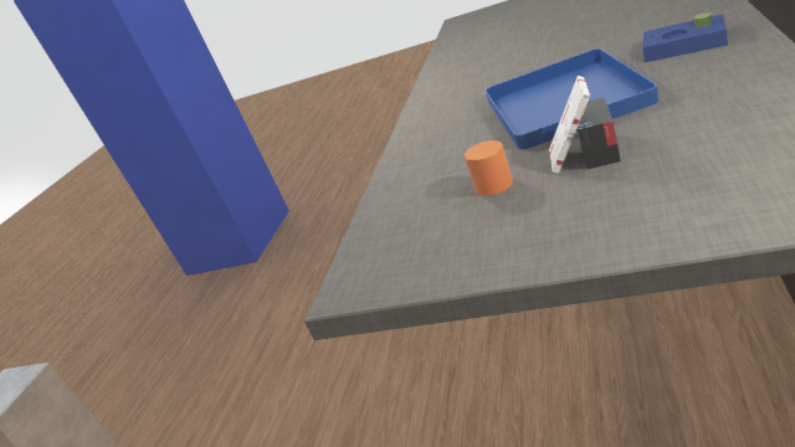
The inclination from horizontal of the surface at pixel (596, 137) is 90 degrees.
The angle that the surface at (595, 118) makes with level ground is 1 degree.
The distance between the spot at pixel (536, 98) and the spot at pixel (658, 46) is 7.4 inches.
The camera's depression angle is 28 degrees.
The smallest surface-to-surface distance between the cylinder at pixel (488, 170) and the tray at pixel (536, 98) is 2.6 inches.
